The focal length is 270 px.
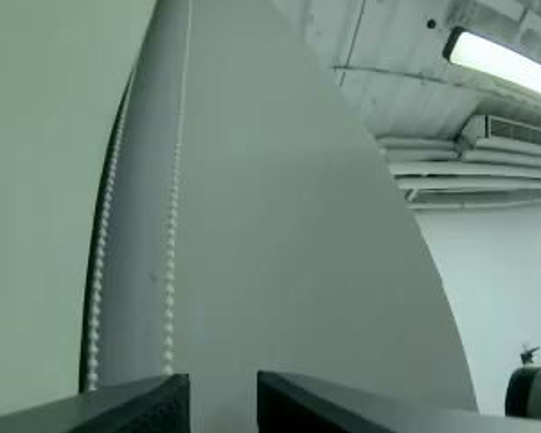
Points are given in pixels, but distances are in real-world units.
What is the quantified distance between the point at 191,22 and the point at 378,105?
1.646m

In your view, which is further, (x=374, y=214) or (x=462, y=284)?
(x=462, y=284)

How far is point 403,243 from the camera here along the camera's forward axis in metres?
0.182

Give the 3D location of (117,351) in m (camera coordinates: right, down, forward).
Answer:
(-0.081, 0.072, 0.120)

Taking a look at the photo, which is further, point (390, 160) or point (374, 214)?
point (390, 160)

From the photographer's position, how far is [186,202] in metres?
0.179

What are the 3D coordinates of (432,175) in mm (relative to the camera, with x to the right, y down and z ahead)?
(1260, -334, 1999)

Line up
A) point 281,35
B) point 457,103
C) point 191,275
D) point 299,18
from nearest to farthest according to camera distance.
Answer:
point 191,275 < point 281,35 < point 299,18 < point 457,103

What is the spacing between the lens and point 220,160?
0.681 ft

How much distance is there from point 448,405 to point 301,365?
94 mm

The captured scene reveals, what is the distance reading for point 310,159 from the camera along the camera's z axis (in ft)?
0.715

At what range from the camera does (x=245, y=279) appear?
0.157m

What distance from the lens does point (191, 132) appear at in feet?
0.723

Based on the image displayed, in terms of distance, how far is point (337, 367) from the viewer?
134 millimetres

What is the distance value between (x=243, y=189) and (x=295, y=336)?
10.7 centimetres

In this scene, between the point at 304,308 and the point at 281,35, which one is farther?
the point at 281,35

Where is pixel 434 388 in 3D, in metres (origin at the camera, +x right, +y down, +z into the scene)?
(0.098, 0.097, 0.130)

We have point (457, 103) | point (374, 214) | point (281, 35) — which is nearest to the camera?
point (374, 214)

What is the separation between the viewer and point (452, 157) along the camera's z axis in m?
2.009

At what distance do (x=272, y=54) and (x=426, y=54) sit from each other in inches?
66.31

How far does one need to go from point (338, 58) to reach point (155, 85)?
1472 millimetres

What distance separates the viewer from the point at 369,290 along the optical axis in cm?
16.1

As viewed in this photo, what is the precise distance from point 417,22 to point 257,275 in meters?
1.792
